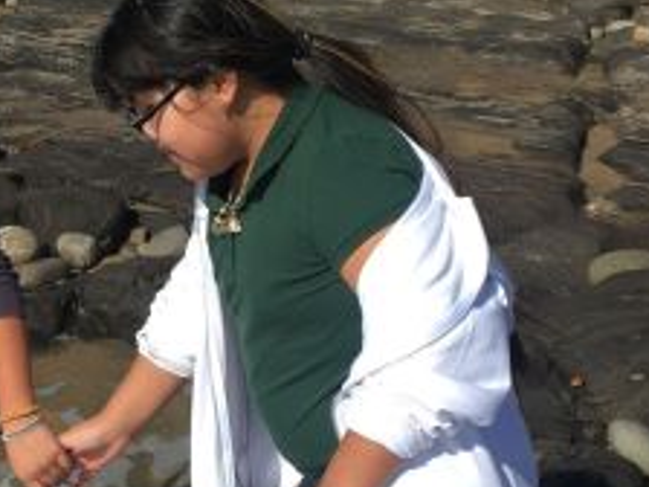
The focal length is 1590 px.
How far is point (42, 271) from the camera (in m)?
5.84
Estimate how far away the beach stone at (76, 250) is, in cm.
600.2
